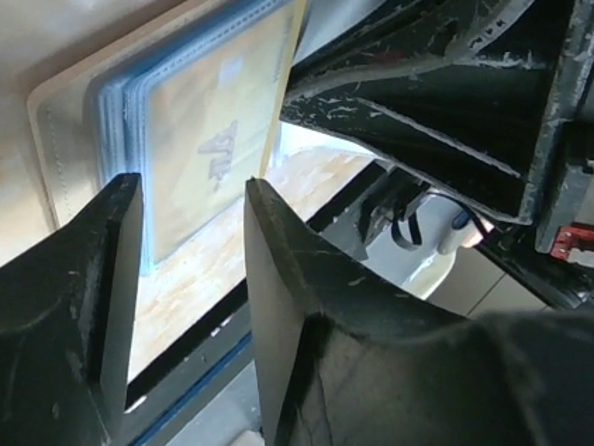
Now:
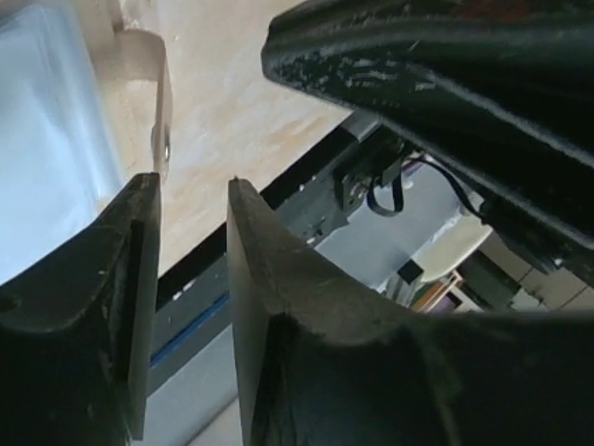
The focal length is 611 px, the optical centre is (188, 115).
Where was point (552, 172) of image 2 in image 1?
moved
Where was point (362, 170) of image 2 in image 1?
[386, 204]
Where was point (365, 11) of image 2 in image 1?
moved
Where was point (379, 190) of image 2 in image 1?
[401, 223]
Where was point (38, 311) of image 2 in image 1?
on the gripper
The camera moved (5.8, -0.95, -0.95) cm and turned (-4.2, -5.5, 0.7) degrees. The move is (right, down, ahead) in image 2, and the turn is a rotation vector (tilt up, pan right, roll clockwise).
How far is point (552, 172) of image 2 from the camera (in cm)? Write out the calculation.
In image 1: it moved, so can't triangulate
Depth ≈ 11.6 cm
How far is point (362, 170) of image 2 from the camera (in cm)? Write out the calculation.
In image 1: (386, 204)
Lens distortion: small
Without the rotation = (386, 204) rotated by (4.2, 5.5, -0.7) degrees = (452, 158)
Parallax in x = 452 - 362 = 90 px
Pixels from centre = 452 - 188 = 264 px
Depth = (focal length · move right - pixels from centre · move ahead) / parallax = (611 · 5.8 - 264 · (-0.95)) / 90 = (3543.8 - (-250.8)) / 90 = 3794.6 / 90 = 42.2 cm
